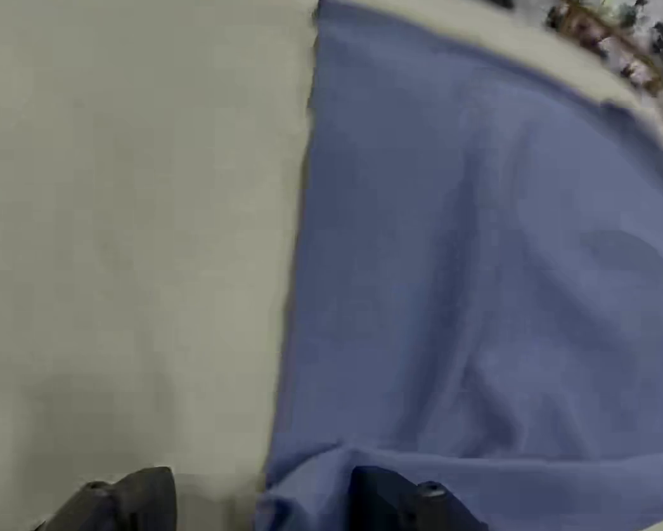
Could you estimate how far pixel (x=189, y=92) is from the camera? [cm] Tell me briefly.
Roughly 19.4 cm from the viewpoint.
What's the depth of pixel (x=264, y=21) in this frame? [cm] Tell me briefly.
I'd estimate 27.7 cm.
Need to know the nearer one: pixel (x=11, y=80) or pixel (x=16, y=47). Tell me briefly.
Should be pixel (x=11, y=80).
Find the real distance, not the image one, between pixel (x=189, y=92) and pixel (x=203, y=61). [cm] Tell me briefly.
Best guess: 4.3 cm.
